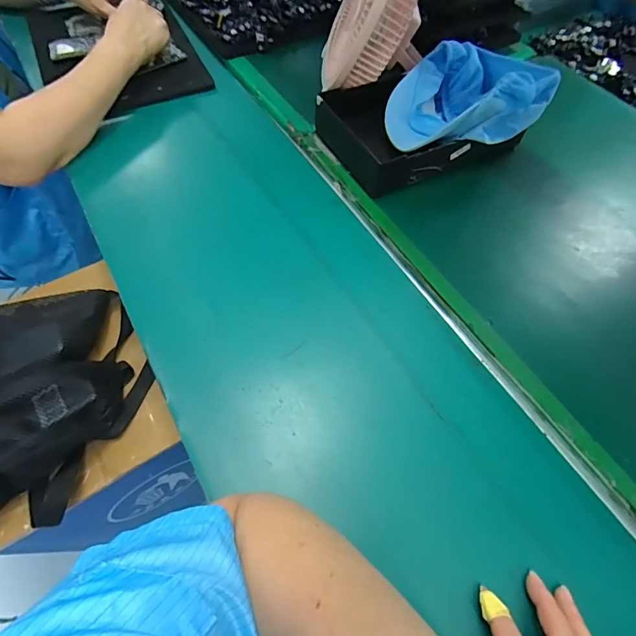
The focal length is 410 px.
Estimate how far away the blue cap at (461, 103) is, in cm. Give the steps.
Endpoints: (388, 99), (559, 84)
Actual size ≈ 22.0 cm
Size in the image = √((559 - 388)² + (99 - 84)²) = 172 px
Distance from the camera = focal length · actual size / size in the image = 410 · 22.0 / 172 = 52.4 cm
